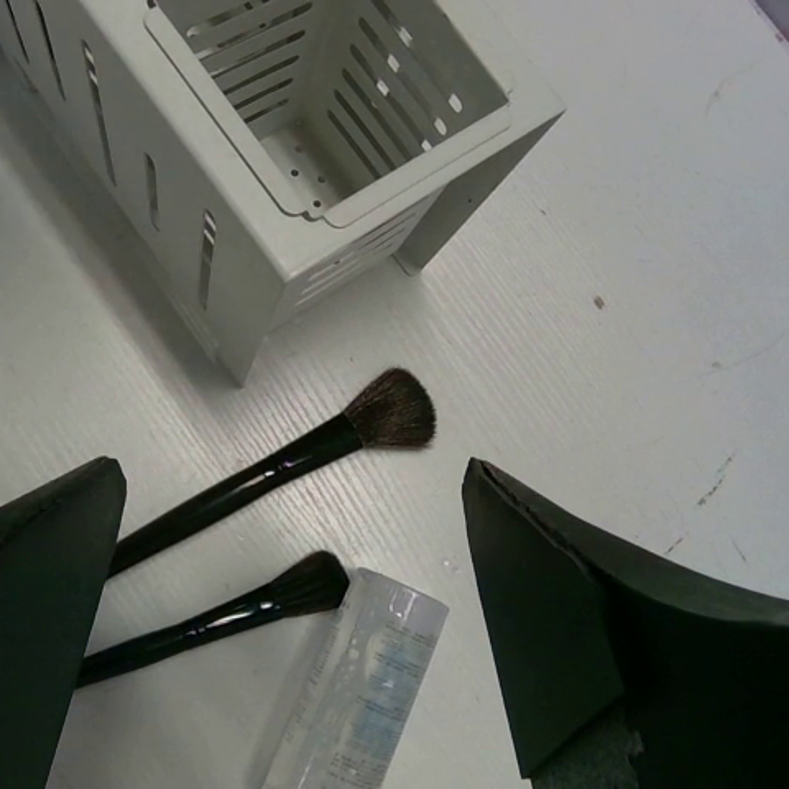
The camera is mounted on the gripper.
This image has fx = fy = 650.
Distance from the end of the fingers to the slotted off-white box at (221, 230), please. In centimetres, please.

Around 7.6 cm.

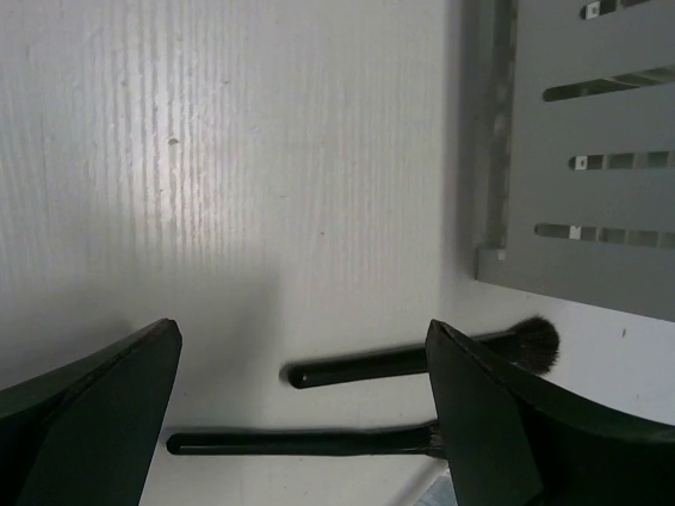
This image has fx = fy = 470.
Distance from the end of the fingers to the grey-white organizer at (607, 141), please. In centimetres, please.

Around 15.4 cm.

